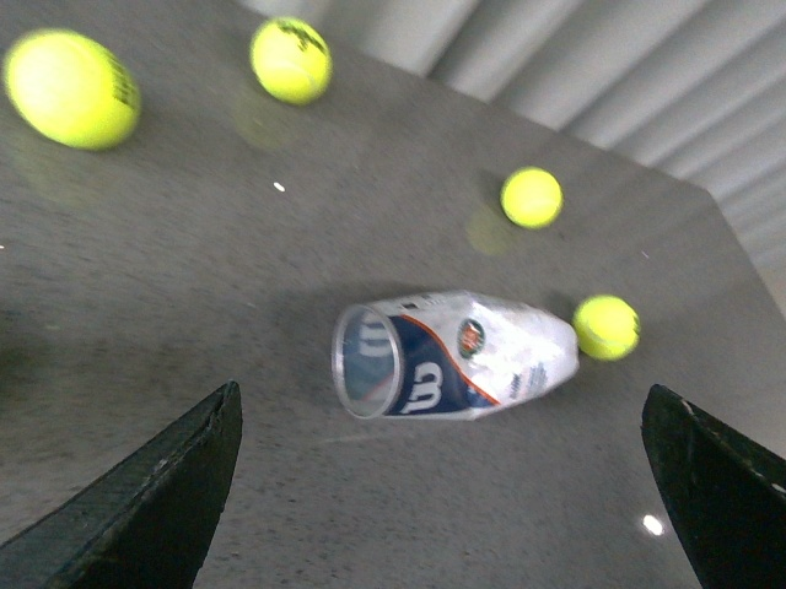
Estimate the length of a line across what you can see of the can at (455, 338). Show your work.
Actual span ≈ 9.4 cm
Opposite edges: (455, 291), (455, 419)
Span in the image = 419 − 291 = 128 px
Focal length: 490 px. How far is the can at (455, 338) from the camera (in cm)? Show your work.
Depth = focal length × actual span ÷ span in the image = 490 × 9.4 ÷ 128 = 36.0 cm
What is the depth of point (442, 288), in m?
0.469
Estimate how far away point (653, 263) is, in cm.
77.5
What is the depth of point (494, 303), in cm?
38.5
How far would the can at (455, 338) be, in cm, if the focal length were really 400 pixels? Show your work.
Depth = focal length × actual span ÷ span in the image = 400 × 9.4 ÷ 128 = 29.4 cm
